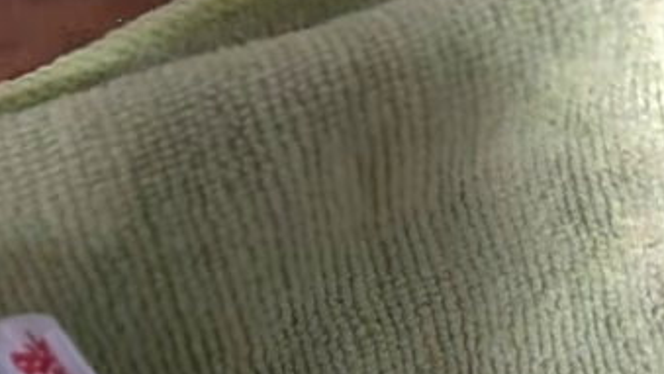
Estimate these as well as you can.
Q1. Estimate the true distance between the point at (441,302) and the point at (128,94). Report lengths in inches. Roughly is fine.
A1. 2

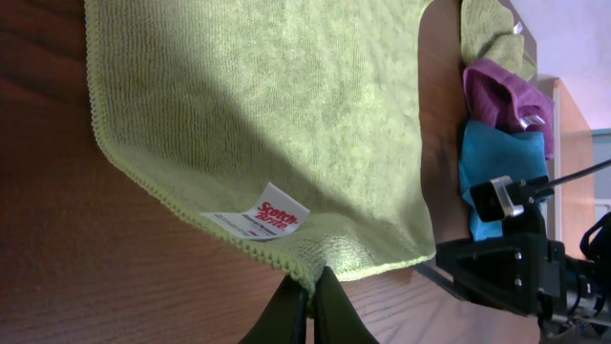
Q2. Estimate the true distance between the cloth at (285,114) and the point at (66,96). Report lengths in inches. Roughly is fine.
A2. 5

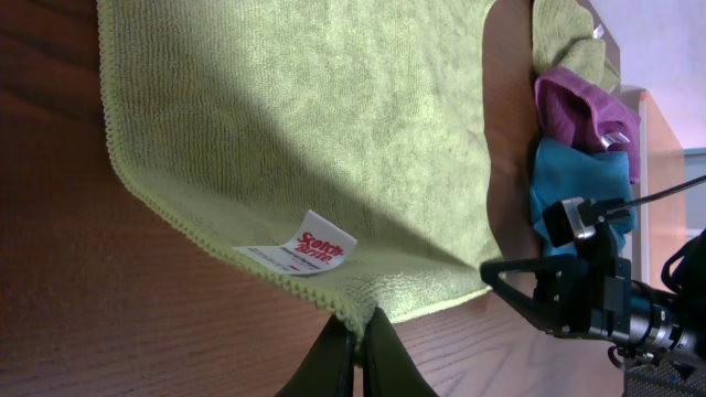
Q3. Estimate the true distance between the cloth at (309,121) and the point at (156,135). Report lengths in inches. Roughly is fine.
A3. 3

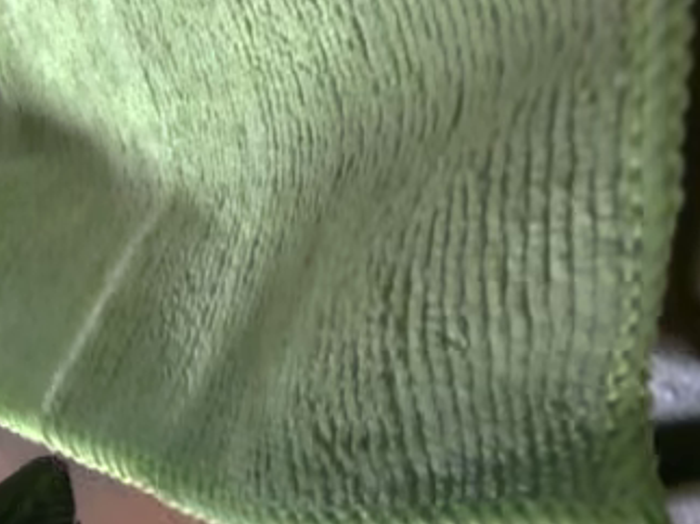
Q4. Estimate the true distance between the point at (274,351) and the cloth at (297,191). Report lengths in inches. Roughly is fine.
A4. 1

